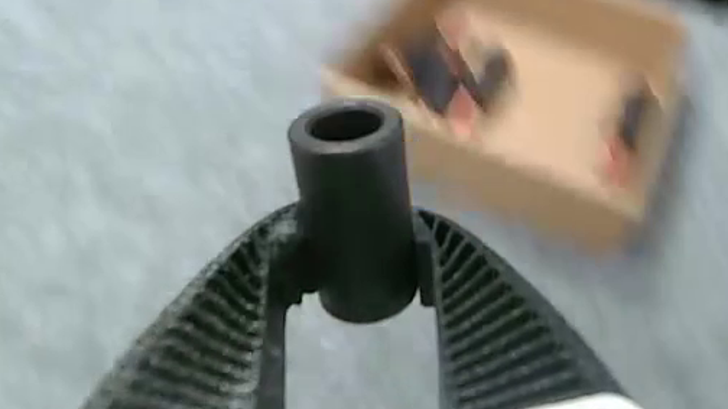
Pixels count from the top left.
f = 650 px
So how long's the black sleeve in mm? Roughly 43mm.
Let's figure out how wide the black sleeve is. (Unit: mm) I'd put it at 21mm.
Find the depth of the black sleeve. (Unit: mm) That's 116mm.
